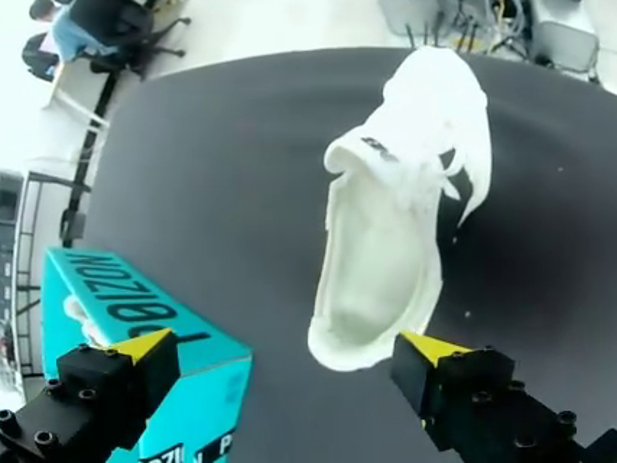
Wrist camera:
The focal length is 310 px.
1. From the camera, how far is the point at x=266, y=209?
about 14.3 inches
2. camera to the point at x=74, y=77 longer than camera to the point at x=91, y=47?
yep
3. Compute the depth of the point at x=337, y=259 in camera coordinates.
about 9.0 inches
